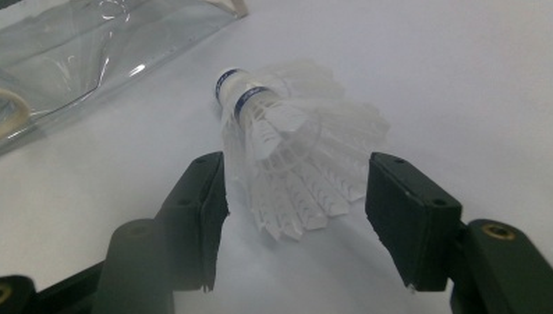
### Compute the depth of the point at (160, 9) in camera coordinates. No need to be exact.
The depth is 0.29 m.

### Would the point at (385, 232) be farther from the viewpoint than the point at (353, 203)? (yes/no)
No

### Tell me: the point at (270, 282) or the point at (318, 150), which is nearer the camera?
Pretty sure it's the point at (270, 282).

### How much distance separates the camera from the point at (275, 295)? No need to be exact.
Around 0.12 m.

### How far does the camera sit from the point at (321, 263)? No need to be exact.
I'd say 0.13 m.

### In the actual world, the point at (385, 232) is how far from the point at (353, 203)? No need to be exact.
Somewhere around 0.05 m.

